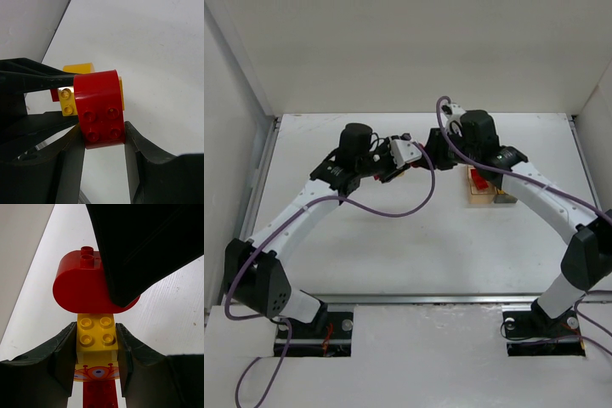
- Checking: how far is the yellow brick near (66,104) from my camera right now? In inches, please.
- 6.6 inches
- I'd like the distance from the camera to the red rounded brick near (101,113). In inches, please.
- 4.6 inches
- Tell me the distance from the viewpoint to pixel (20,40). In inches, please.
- 24.9 inches
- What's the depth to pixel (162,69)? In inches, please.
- 14.1 inches
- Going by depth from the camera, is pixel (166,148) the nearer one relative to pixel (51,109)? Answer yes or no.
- Yes
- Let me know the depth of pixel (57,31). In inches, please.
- 23.8 inches
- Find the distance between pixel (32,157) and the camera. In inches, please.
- 3.1 inches
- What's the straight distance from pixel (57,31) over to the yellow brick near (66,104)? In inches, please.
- 20.5 inches
